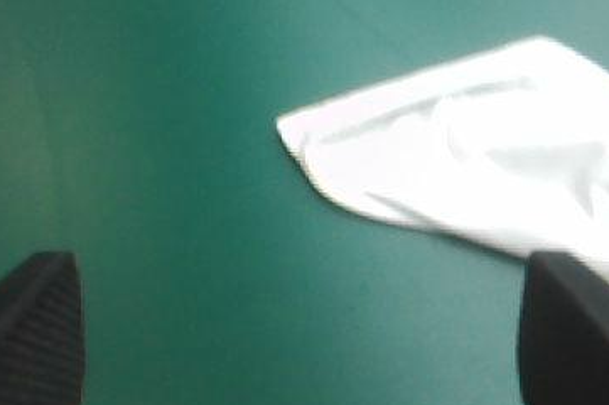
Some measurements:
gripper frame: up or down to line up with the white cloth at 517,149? down
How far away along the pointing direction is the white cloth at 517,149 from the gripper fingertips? 0.325 m
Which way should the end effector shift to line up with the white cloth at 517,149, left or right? right
